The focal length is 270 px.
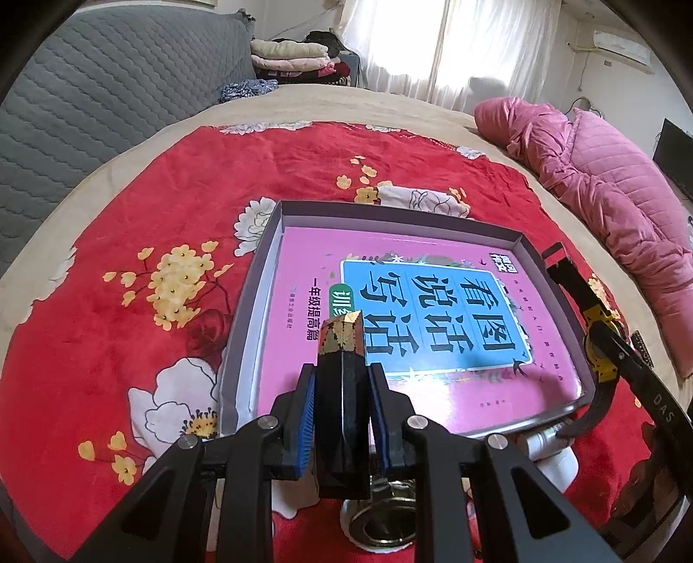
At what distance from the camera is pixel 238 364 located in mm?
153

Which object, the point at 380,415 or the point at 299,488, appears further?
the point at 299,488

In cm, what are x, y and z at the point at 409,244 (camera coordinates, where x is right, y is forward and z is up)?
(7.0, 27.2, 6.1)

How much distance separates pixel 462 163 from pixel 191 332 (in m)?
0.59

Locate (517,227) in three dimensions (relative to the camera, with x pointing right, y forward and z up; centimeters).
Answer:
(27.7, 34.6, 12.1)

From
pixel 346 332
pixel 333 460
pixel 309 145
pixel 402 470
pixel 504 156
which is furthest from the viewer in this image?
pixel 504 156

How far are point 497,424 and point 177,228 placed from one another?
0.35 m

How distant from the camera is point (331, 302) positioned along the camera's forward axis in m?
0.21

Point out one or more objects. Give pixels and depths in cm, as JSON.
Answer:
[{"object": "small white bottle", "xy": [541, 441], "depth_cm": 13.2}, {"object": "shallow grey tray", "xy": [511, 234], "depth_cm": 28.1}, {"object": "red floral blanket", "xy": [129, 225], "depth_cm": 23.7}, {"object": "round metal tin", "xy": [381, 523], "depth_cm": 9.8}]

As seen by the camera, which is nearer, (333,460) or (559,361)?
(333,460)

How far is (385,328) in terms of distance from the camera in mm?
201

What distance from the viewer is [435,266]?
254mm

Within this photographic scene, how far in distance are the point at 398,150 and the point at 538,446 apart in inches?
19.60

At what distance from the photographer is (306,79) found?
1.23m

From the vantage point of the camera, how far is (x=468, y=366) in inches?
7.27

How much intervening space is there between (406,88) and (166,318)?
2.84 meters

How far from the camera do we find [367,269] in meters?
0.24

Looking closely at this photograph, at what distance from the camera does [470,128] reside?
90.7 centimetres
